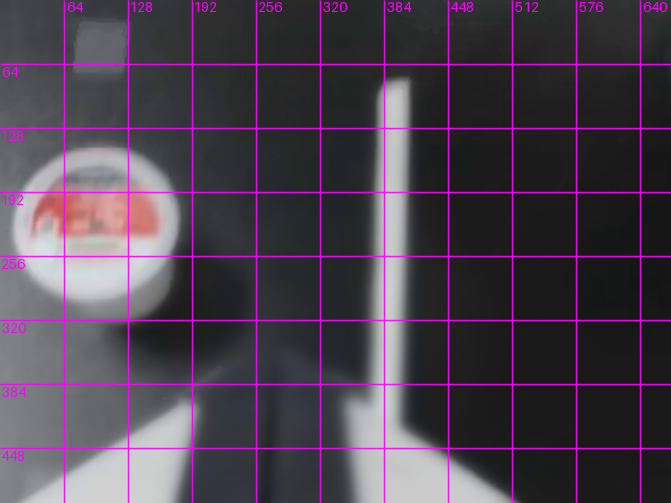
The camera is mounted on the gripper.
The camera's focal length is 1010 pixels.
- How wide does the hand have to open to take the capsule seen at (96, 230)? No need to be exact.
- 5 cm
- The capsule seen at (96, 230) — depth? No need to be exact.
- 31 cm
